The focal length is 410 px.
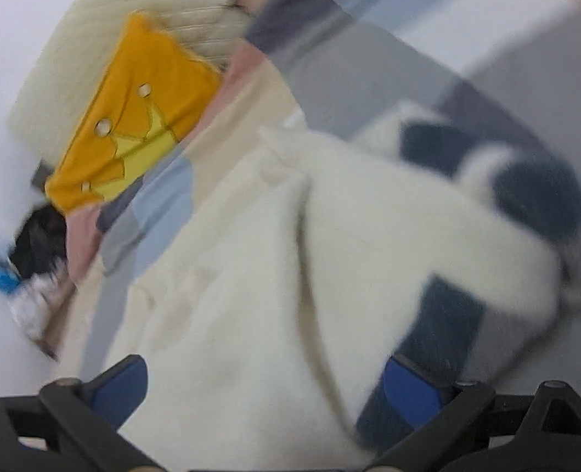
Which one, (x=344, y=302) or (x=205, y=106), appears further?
(x=205, y=106)

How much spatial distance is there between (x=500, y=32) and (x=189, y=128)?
2.448 ft

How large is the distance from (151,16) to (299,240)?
0.94 meters

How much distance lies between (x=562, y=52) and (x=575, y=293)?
0.731 ft

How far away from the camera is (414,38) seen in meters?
0.44

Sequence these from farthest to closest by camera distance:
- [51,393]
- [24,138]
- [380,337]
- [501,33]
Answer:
[24,138] > [501,33] > [380,337] > [51,393]

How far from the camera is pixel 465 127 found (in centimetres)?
29.6

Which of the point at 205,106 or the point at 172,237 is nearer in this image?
the point at 172,237

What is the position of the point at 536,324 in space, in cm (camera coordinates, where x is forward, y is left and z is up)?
(16.7, -11.9, -4.0)

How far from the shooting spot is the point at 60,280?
121.6cm

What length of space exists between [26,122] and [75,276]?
1.905ft

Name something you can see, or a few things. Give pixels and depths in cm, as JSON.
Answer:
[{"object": "pillow", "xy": [140, 114], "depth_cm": 95.6}]

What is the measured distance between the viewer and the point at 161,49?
907 mm

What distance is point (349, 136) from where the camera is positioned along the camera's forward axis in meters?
0.41

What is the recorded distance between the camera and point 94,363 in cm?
61.5

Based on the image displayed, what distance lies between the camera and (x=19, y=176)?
4.278ft

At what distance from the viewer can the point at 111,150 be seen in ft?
3.30

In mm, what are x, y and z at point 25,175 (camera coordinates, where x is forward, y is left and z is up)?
(1306, 1003, 248)
